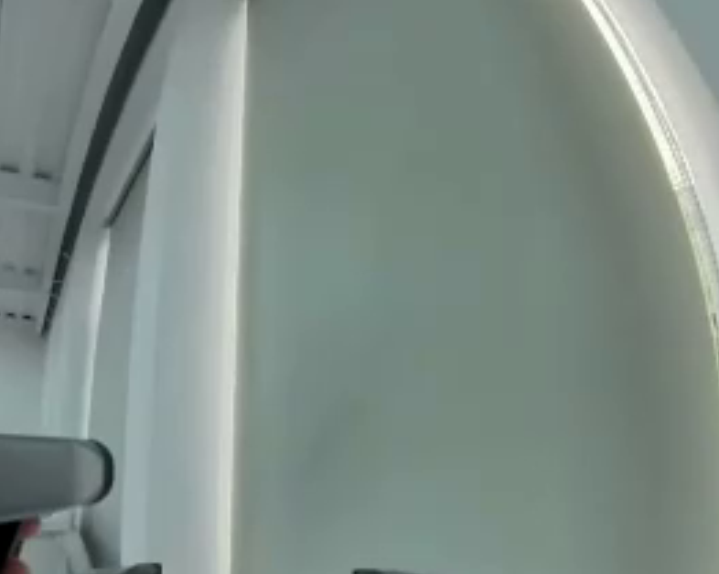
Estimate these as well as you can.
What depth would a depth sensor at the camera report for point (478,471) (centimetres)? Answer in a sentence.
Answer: It's roughly 37.9 centimetres from the lens.
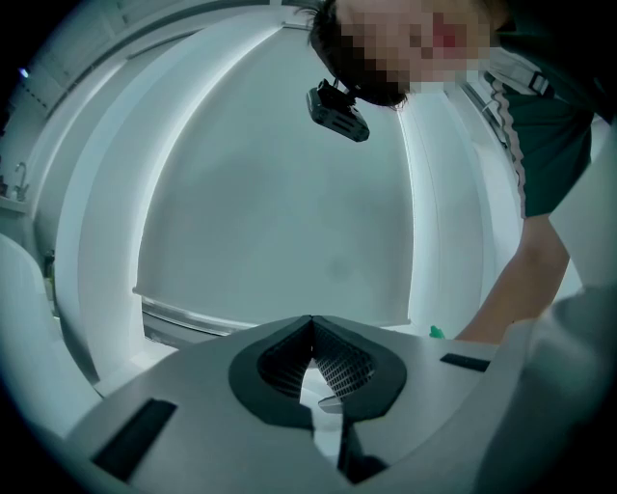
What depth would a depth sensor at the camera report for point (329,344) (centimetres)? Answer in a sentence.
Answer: It's roughly 8.3 centimetres from the lens.
